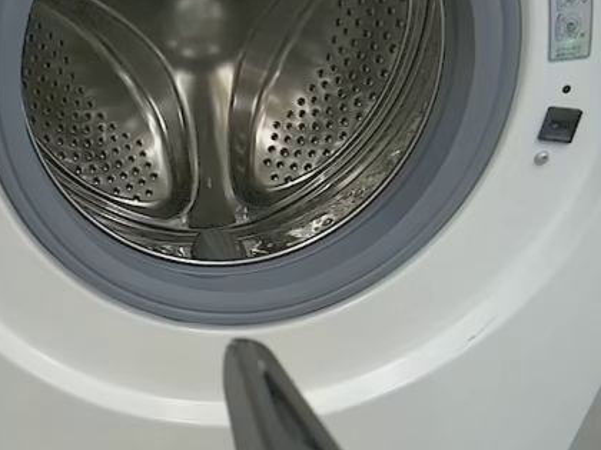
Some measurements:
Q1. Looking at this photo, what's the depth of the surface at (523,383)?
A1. 21.5 inches.

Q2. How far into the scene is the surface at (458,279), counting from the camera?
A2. Roughly 20.4 inches.

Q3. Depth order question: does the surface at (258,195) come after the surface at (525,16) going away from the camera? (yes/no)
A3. Yes

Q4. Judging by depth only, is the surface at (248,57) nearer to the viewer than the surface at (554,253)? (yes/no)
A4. No

